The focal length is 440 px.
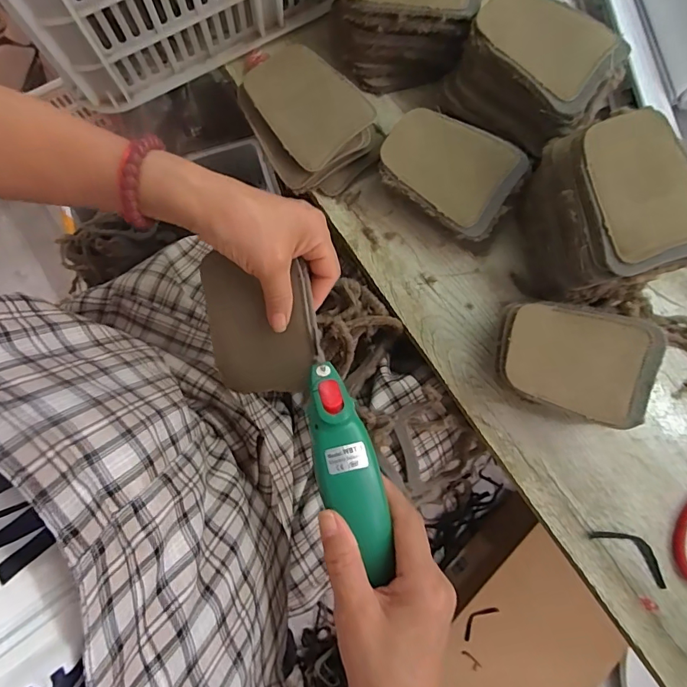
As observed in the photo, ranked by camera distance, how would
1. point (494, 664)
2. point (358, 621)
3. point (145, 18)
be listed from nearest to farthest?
point (358, 621) < point (145, 18) < point (494, 664)

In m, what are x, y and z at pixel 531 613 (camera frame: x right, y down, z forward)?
(0.326, 0.467, 0.828)

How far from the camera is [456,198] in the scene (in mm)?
416

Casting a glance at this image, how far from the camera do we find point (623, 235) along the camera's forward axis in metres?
0.36

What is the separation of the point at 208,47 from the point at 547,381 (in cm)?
46.7

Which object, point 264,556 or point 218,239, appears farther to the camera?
point 264,556

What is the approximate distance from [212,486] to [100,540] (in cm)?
11.7

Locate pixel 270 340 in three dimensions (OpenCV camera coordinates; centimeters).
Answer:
(-5.6, -0.3, 33.0)

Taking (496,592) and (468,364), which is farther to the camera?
(496,592)

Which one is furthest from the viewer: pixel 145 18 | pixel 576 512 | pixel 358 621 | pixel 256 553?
pixel 576 512

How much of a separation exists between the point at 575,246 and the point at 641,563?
299mm

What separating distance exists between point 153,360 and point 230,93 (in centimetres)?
67.2

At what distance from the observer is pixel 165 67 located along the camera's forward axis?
0.43 meters

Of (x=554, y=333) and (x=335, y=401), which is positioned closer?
(x=335, y=401)

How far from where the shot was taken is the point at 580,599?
0.80 metres

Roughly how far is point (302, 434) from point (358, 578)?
19.9 centimetres

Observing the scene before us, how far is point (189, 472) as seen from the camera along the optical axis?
0.26m

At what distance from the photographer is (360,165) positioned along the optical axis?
0.44 m

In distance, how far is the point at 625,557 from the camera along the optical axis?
435 mm

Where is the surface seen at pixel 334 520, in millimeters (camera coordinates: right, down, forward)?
(-6, 105, 275)

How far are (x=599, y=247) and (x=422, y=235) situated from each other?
15.8cm

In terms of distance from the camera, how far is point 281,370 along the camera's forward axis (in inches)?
12.94

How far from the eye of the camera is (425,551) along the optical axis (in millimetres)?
281
